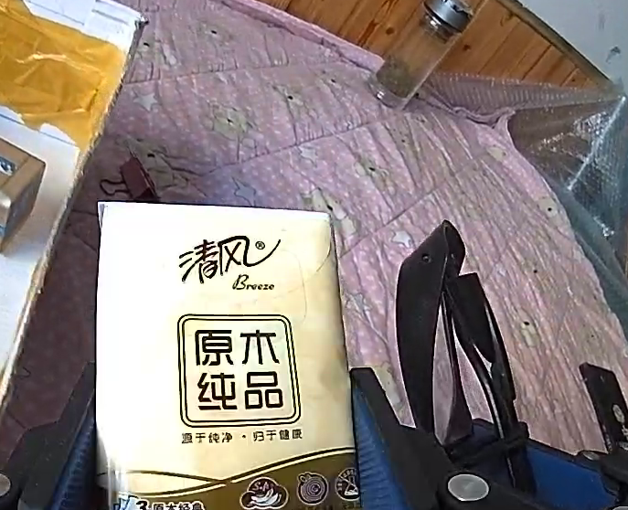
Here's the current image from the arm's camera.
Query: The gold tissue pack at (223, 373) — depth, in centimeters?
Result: 10.4 centimeters
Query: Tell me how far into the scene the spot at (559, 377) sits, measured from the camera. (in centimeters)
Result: 57.5 centimeters
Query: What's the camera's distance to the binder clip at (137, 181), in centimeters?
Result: 39.0 centimeters
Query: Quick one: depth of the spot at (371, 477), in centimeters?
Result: 9.7 centimeters
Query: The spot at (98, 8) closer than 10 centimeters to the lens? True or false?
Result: false
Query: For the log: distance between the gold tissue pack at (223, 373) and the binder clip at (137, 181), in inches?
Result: 12.5 inches
